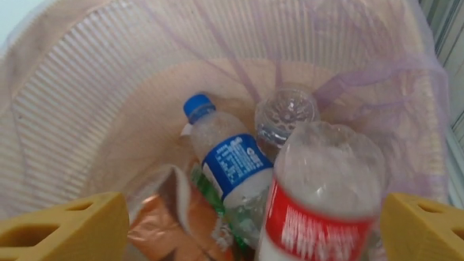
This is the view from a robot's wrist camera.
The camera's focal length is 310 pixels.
Measured from the gripper's fingertips, the farther of the blue-labelled bottle at [230, 161] and the red-labelled bottle at [325, 211] is the blue-labelled bottle.
In the frame, the pale pink bin at [119, 65] relative to the blue-labelled bottle at [230, 161] is on the left.
the pale pink bin at [119, 65] is the destination; in depth from the camera, the red-labelled bottle at [325, 211] goes farther
Toward the pale pink bin at [119, 65], the red-labelled bottle at [325, 211] must move in the image in this vertical direction: up.
